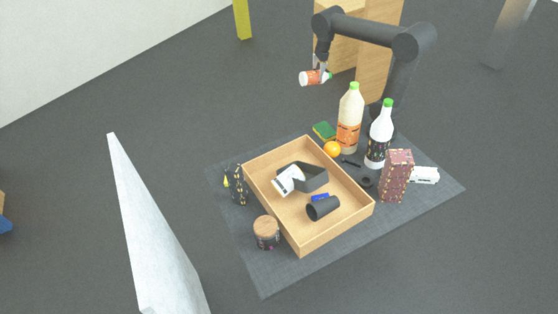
<question>How far does the camera sit from pixel [245, 146], in m?</question>
<answer>approx. 2.516 m</answer>
<question>Tell me if the jar at [266, 232] is beyond 0.44 m from the camera. Reply YES or NO.</question>
<answer>YES</answer>
<question>Distance of the box at [395, 175] from camera < 2 m? Reply YES or NO.</question>
<answer>YES</answer>
<question>camera to pixel [320, 159] distance pls
Measure in m.</question>
<answer>approx. 1.265 m</answer>
